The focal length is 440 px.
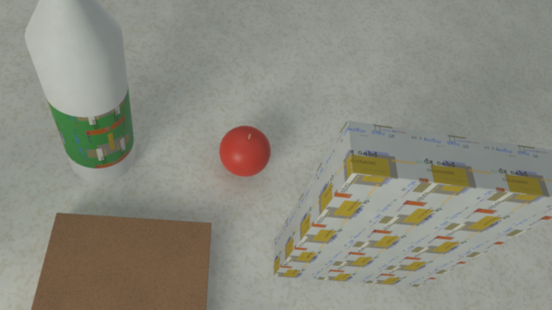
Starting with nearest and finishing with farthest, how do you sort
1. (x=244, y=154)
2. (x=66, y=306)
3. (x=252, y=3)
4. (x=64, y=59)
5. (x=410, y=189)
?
(x=410, y=189), (x=64, y=59), (x=66, y=306), (x=244, y=154), (x=252, y=3)

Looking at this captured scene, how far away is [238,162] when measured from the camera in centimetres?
60.2

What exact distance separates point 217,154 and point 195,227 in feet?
0.45

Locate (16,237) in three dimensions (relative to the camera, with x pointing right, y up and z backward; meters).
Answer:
(-0.321, -0.102, -0.540)

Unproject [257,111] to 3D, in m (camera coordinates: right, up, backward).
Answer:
(-0.031, 0.073, -0.721)

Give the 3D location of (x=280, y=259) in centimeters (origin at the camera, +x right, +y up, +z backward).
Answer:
(0.6, -13.3, -55.5)

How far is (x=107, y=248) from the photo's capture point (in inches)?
20.84

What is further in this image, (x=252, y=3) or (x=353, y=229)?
(x=252, y=3)

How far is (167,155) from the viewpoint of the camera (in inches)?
25.31

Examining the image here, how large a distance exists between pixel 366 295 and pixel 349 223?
0.721ft

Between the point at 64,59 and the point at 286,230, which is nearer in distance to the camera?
the point at 64,59

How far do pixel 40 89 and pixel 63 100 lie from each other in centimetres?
25.0

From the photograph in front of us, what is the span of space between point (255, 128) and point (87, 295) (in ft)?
0.99

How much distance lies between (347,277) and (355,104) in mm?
322

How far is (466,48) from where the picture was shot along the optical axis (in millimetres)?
926

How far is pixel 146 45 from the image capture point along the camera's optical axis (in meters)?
0.74

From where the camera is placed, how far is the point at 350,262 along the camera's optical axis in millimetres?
531

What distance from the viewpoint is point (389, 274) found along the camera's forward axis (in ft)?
1.87

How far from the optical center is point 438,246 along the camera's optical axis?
47.8 cm

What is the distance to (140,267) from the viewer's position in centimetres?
52.7

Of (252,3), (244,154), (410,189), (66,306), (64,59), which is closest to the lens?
(410,189)

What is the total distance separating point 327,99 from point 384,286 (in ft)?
1.07

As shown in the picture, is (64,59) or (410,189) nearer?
(410,189)
